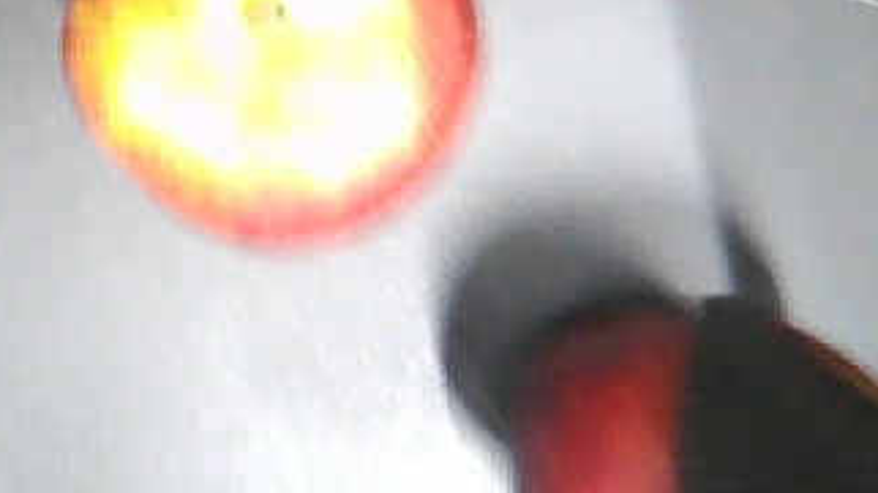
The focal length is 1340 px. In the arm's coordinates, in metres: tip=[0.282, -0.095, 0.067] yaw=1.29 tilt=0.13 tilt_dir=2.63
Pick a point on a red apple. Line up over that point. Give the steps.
Red apple: at (271, 25)
Spot straight below the gripper: (223, 134)
Offset right in the picture ≈ 0.007 m
Offset up in the picture ≈ 0.017 m
Picture right, in the arm's axes = (cos(yaw), sin(yaw)) = (cos(1.29), sin(1.29)) = (0.277, 0.961)
Picture up, in the arm's axes = (-sin(yaw), cos(yaw)) = (-0.961, 0.277)
Move = offset right × picture right + offset up × picture up = 0.007 × (0.277, 0.961) + 0.017 × (-0.961, 0.277) = (-0.014, 0.011) m
Target = tip + move = (0.282, -0.095) + (-0.014, 0.011) = (0.268, -0.084) m
Distance to move = √((-0.014)² + 0.011²) = 0.018 m
Already lined up (within 0.02 m)? 0.018 < 0.02, so yes
